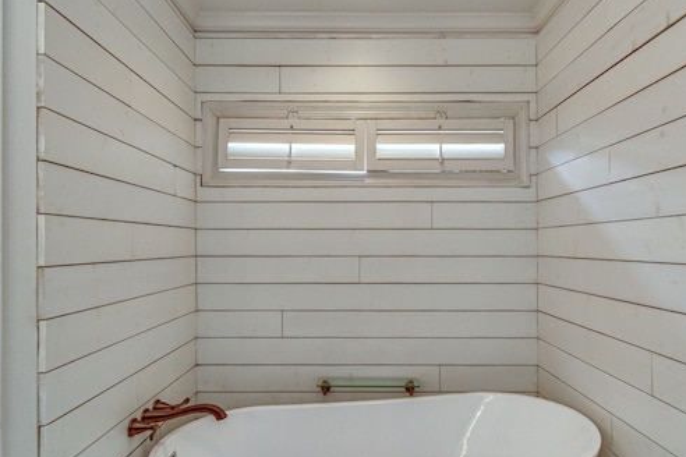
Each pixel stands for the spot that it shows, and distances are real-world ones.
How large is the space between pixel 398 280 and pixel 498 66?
1137mm

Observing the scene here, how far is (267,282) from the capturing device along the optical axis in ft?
6.44

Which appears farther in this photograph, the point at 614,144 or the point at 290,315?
the point at 290,315

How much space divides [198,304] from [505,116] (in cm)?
175

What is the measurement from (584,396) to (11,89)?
6.65ft

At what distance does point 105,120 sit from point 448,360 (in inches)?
66.2

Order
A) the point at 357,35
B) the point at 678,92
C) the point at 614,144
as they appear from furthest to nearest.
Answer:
1. the point at 357,35
2. the point at 614,144
3. the point at 678,92

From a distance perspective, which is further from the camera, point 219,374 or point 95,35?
point 219,374

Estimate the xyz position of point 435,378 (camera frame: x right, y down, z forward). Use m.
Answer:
(0.44, 0.72, 1.92)

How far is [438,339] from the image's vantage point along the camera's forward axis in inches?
76.1

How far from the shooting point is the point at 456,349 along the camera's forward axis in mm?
1928

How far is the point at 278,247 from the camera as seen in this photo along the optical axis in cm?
197

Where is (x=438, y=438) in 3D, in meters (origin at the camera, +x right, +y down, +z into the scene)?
(0.41, 0.90, 1.71)

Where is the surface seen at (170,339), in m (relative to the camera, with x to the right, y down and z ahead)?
(-0.70, 0.45, 1.66)

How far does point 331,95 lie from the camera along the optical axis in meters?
1.99

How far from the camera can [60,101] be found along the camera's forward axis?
3.49 feet

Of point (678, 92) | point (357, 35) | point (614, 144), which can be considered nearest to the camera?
point (678, 92)

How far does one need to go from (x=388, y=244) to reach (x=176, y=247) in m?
0.95

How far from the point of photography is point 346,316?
1951mm

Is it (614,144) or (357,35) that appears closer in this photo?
(614,144)

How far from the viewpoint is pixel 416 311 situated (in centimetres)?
195

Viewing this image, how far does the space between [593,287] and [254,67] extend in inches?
68.6

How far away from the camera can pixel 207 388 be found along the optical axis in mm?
1928
